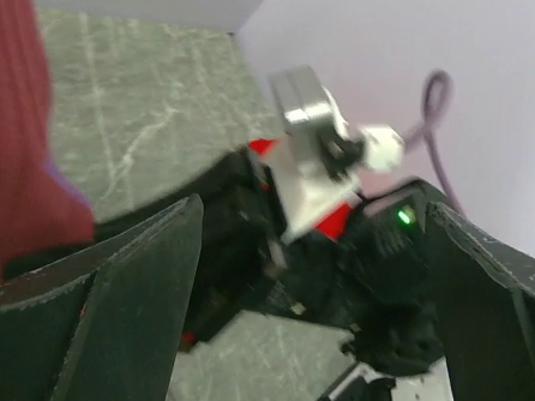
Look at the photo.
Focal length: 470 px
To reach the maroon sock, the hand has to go left.
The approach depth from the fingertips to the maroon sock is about 0.031 metres.
